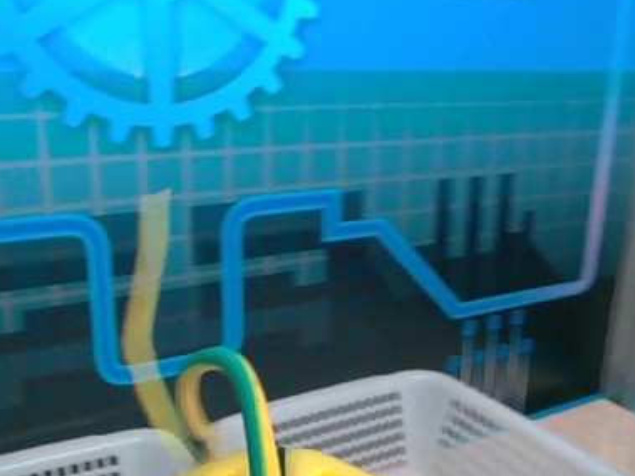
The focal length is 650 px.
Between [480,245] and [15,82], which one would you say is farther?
[480,245]

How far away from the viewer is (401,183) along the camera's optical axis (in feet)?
2.13

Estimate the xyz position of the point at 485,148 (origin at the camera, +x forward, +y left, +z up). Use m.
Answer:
(0.693, -0.173, 0.093)

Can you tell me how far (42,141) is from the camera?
1.548ft

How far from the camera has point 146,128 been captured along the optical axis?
510 mm

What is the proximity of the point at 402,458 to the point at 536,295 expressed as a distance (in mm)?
261

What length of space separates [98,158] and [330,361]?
0.30 m

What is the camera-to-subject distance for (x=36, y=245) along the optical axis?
1.587ft

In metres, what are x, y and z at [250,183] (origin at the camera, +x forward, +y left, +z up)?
(0.566, 0.059, 0.047)

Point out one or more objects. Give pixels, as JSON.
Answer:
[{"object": "yellow-green cable", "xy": [242, 393]}]

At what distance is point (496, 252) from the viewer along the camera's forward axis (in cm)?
73.4

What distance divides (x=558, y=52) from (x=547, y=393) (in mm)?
408

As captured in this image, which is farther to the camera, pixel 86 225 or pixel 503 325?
pixel 503 325

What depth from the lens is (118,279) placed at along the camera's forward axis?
522 mm

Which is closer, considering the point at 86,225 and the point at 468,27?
the point at 86,225

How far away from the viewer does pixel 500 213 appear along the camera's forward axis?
72.4 centimetres

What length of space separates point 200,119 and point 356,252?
0.667 ft

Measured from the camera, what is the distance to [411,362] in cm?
70.5
